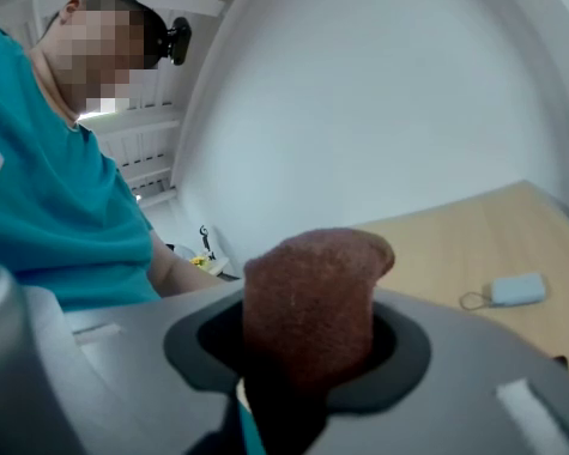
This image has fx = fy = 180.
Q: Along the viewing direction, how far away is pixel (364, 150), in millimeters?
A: roughly 804 millimeters
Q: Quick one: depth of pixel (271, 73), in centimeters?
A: roughly 93.2 centimeters
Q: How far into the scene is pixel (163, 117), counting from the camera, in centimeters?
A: roughly 187.0 centimeters
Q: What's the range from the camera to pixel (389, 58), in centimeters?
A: roughly 49.3 centimeters
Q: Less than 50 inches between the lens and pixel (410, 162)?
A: yes
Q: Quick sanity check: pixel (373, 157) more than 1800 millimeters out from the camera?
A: no
